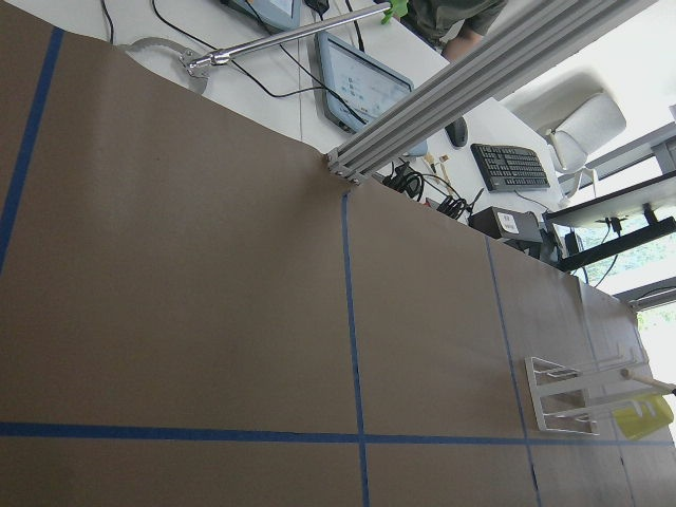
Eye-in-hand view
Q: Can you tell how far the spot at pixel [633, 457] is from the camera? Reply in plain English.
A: The spot at pixel [633, 457] sits 110.5 cm from the camera.
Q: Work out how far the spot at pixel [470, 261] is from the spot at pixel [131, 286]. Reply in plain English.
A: Going straight from the spot at pixel [470, 261] to the spot at pixel [131, 286] covers 63.9 cm.
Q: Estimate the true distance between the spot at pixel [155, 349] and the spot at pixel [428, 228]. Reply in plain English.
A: From the spot at pixel [155, 349] to the spot at pixel [428, 228] it is 53.7 cm.
